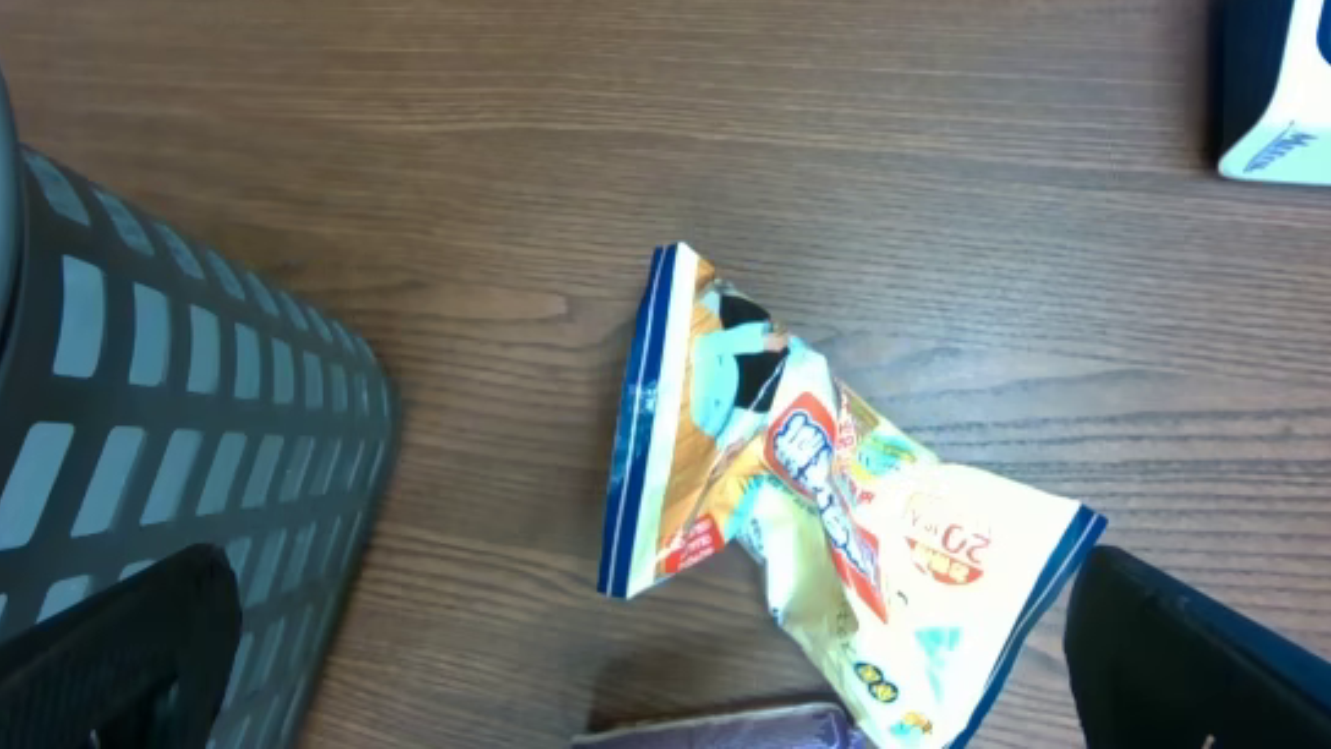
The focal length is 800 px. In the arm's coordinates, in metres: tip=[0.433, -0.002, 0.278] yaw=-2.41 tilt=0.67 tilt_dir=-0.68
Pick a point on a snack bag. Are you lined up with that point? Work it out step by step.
Snack bag: pixel (921, 554)
Spot straight below the gripper: (706, 514)
Error right in the image ≈ 0.084 m
Error up in the image ≈ -0.017 m
Image right, in the arm's axes = (cos(yaw), sin(yaw)) = (cos(-2.41), sin(-2.41)) = (-0.744, -0.668)
Image up, in the arm's axes = (-sin(yaw), cos(yaw)) = (0.668, -0.744)
Move = error right × image right + error up × image up = 0.084 × (-0.744, -0.668) + (-0.017) × (0.668, -0.744) = (-0.074, -0.043) m
New position = tip + move = (0.433, -0.002) + (-0.074, -0.043) = (0.359, -0.045) m
Length of the move = √((-0.074)² + (-0.043)²) = 0.086 m
Lined up (within 0.02 m)? 0.086 ≥ 0.02, so no
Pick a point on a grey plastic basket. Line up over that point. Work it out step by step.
Grey plastic basket: pixel (123, 409)
Spot straight below the gripper: (706, 514)
Error right in the image ≈ -0.130 m
Error up in the image ≈ 0.027 m
Image right, in the arm's axes = (cos(yaw), sin(yaw)) = (cos(-2.41), sin(-2.41)) = (-0.744, -0.668)
Image up, in the arm's axes = (-sin(yaw), cos(yaw)) = (0.668, -0.744)
Move = error right × image right + error up × image up = -0.130 × (-0.744, -0.668) + 0.027 × (0.668, -0.744) = (0.115, 0.067) m
New position = tip + move = (0.433, -0.002) + (0.115, 0.067) = (0.548, 0.065) m
Length of the move = √(0.115² + 0.067²) = 0.133 m
Lined up before moving (within 0.02 m)? 0.133 ≥ 0.02, so no
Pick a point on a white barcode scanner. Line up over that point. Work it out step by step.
White barcode scanner: pixel (1317, 67)
Spot straight below the gripper: (706, 514)
Error right in the image ≈ 0.235 m
Error up in the image ≈ 0.168 m
Image right, in the arm's axes = (cos(yaw), sin(yaw)) = (cos(-2.41), sin(-2.41)) = (-0.744, -0.668)
Image up, in the arm's axes = (-sin(yaw), cos(yaw)) = (0.668, -0.744)
Move = error right × image right + error up × image up = 0.235 × (-0.744, -0.668) + 0.168 × (0.668, -0.744) = (-0.063, -0.282) m
New position = tip + move = (0.433, -0.002) + (-0.063, -0.282) = (0.370, -0.284) m
Length of the move = √((-0.063)² + (-0.282)²) = 0.289 m
Lined up before moving (within 0.02 m)? 0.289 ≥ 0.02, so no
